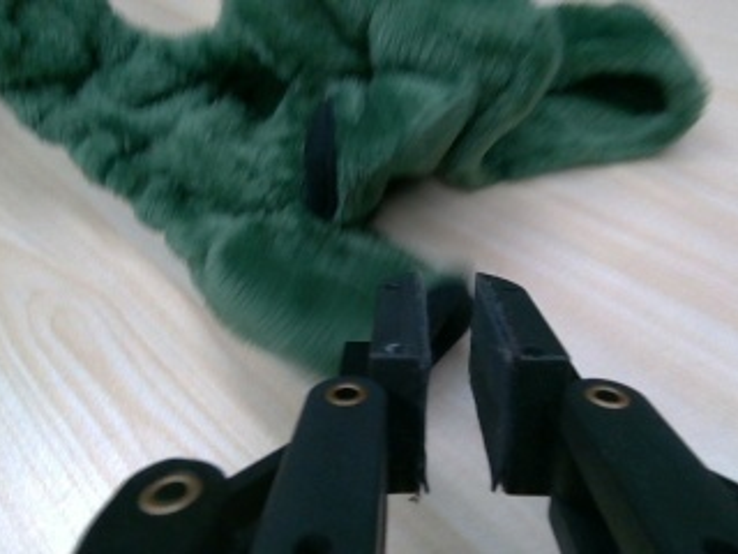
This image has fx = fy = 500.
Guess how far the garment located at x=347, y=148 is from the lens.
0.155 m
how far away is the garment located at x=347, y=148 from point x=111, y=437
0.112 m
From the camera, how far is point x=111, y=437?
0.154 m
Quick sanity check: point x=393, y=261 more than 0.3 m out from the camera?
no
What depth would a depth sensor at the camera report for point x=254, y=453?
0.145 m
depth of point x=171, y=56
0.199 m
whats closer to the camera point x=529, y=312 or point x=467, y=42
point x=529, y=312
Tell me the distance from the camera to point x=566, y=252.
0.175 m
